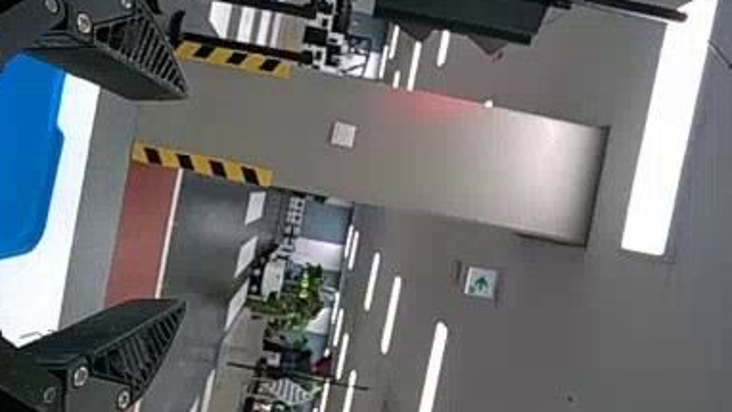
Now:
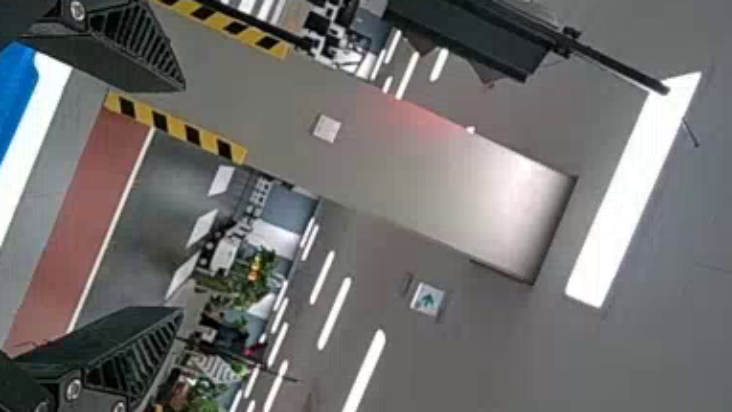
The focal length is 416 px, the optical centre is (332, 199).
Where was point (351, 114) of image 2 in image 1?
[364, 115]
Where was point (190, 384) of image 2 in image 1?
[266, 410]
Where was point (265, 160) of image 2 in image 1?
[290, 177]
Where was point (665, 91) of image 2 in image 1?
[683, 17]
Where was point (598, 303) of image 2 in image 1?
[660, 251]
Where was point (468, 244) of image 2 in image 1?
[509, 218]
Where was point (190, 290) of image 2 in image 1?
[247, 318]
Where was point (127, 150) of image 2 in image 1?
[161, 196]
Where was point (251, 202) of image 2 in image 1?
[288, 222]
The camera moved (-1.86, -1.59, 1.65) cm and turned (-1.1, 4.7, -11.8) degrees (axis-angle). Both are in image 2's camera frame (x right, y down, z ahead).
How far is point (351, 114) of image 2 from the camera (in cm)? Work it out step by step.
Same point in image 1: (364, 115)
Lens distortion: small
Corrected for the turn = (364, 115) rotated by (1.1, -4.7, 11.8) degrees = (347, 112)
Disparity in x = 347 - 351 = -4 px, too small to triangulate
Estimated depth ~ 235.2 cm
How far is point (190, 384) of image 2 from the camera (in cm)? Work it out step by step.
Same point in image 1: (266, 410)
Lens distortion: small
Corrected for the turn = (266, 410) rotated by (1.1, -4.7, 11.8) degrees = (190, 383)
Disparity in y = 383 - 384 = -1 px, too small to triangulate
Estimated depth ~ 1099.4 cm
